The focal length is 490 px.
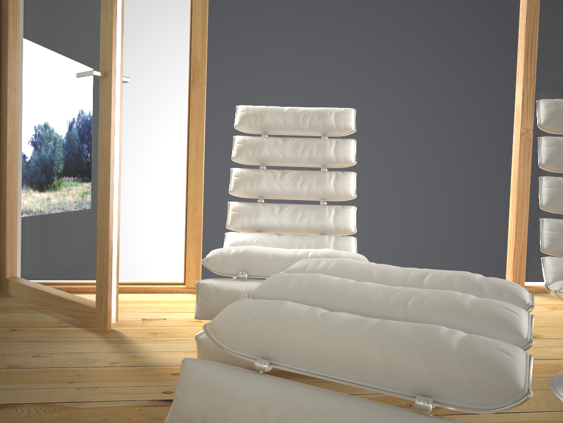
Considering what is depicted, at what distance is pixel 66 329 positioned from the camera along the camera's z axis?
1.95 metres

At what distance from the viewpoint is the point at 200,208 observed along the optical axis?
2589mm

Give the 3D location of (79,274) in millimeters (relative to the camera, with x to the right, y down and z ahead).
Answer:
(-840, 323, 2031)

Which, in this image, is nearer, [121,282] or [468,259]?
[121,282]

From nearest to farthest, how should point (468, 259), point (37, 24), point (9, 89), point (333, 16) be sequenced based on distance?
point (37, 24) < point (9, 89) < point (333, 16) < point (468, 259)

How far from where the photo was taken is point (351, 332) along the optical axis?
0.82m

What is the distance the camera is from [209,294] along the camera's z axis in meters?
1.50

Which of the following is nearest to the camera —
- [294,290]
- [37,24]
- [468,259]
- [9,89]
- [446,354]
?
[446,354]

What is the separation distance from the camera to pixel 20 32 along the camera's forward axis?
232 centimetres

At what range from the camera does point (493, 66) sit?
2799 millimetres

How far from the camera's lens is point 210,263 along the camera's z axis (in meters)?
1.59

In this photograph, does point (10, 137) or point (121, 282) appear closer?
point (10, 137)

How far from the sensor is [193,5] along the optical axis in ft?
8.33

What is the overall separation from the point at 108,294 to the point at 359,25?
189 cm

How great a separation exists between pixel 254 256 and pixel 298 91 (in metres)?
1.32

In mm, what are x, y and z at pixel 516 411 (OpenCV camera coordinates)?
(661, 602, 1371)

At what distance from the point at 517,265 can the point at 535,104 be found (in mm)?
944

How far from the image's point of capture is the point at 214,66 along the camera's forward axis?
2.59 meters

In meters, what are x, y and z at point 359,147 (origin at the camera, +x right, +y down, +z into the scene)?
(0.43, -0.28, 2.71)

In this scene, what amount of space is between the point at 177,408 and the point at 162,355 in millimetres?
931

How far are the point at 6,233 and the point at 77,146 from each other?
745mm

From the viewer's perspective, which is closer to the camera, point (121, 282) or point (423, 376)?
point (423, 376)

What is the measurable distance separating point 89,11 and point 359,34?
1408mm
